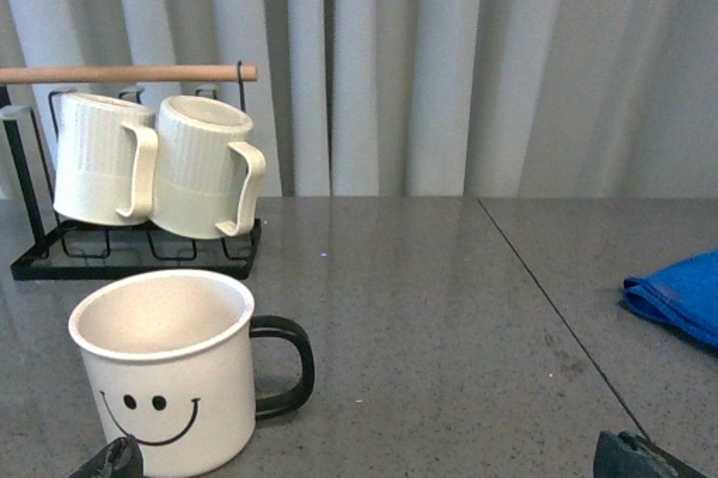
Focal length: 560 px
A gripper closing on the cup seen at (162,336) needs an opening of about eleven centimetres.
